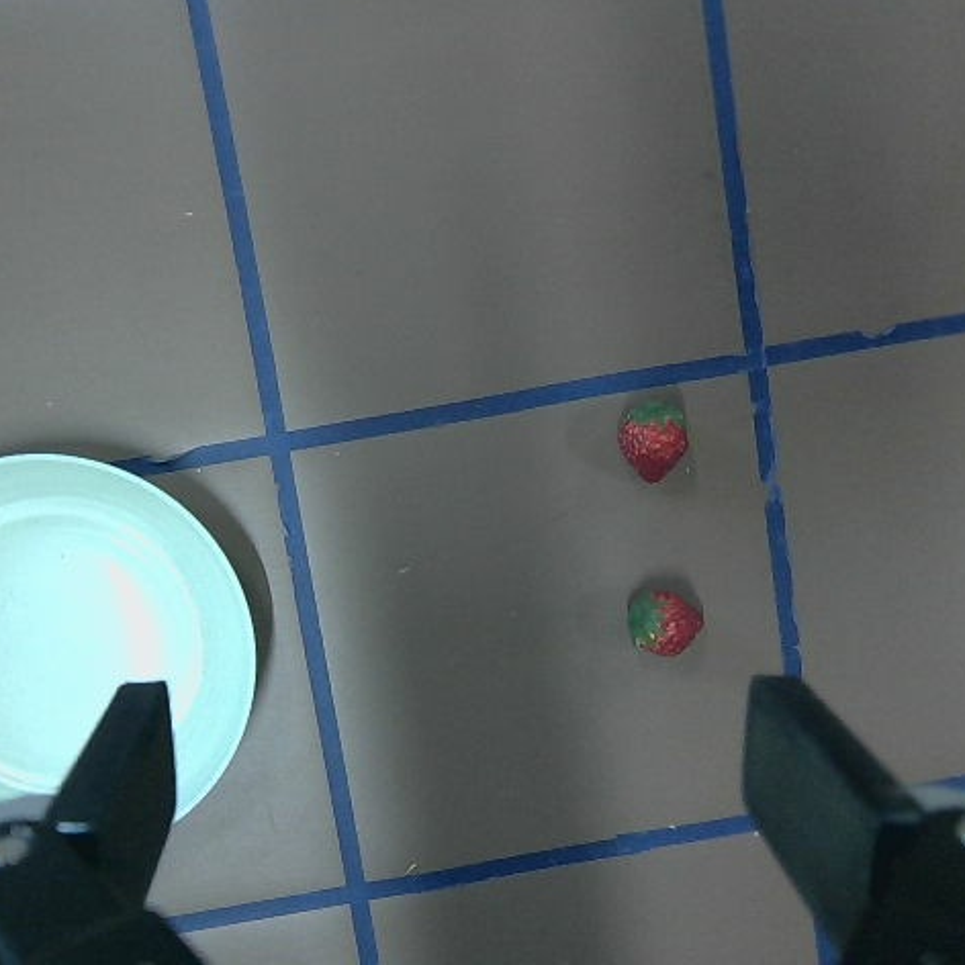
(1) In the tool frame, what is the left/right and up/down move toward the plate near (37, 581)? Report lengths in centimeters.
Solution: Left 18.3 cm, down 7.3 cm.
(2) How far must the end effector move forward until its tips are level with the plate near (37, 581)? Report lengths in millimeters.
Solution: 279 mm.
